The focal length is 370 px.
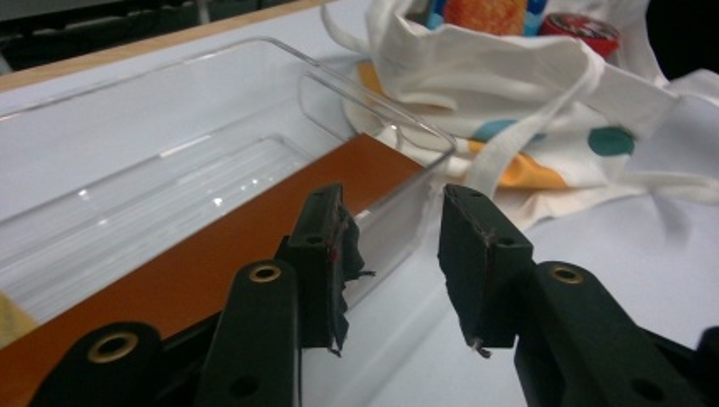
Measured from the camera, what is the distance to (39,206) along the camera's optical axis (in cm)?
22.8

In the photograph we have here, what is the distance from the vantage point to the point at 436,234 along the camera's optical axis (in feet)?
0.788

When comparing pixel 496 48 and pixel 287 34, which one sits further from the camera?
pixel 287 34

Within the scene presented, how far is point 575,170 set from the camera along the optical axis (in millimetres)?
258

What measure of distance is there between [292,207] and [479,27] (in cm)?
22.4

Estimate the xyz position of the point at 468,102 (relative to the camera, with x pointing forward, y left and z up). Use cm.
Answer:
(23.7, -7.0, 6.5)

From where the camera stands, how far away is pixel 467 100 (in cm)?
23.5

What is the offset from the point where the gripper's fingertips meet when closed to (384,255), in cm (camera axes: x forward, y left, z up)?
(8.0, -0.3, -1.9)

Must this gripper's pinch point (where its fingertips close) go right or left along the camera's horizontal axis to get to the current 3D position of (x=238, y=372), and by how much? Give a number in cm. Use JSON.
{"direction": "left", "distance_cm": 2.6}

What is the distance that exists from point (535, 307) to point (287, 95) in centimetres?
31.0

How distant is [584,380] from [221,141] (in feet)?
0.933

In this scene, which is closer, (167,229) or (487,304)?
(487,304)

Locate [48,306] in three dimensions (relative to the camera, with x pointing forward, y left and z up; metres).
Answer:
(0.184, 0.157, -0.052)

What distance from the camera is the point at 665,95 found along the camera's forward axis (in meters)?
0.242

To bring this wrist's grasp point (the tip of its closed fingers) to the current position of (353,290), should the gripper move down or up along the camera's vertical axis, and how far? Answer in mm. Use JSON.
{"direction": "down", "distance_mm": 37}

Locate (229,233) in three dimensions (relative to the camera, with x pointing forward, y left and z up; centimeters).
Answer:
(15.1, 5.3, -1.2)

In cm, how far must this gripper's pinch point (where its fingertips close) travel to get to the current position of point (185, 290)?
7.8

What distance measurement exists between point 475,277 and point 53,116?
220 mm

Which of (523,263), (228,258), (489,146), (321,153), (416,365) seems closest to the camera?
(523,263)

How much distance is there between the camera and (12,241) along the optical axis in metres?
0.208

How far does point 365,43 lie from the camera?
38.7 cm

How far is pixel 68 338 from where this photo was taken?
117 millimetres

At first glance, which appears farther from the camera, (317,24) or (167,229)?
(317,24)

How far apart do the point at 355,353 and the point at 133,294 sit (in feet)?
0.340

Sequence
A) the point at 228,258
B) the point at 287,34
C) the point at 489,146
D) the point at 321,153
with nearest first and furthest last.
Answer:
the point at 228,258, the point at 489,146, the point at 321,153, the point at 287,34

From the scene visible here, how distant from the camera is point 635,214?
0.882ft

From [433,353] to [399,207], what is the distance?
77mm
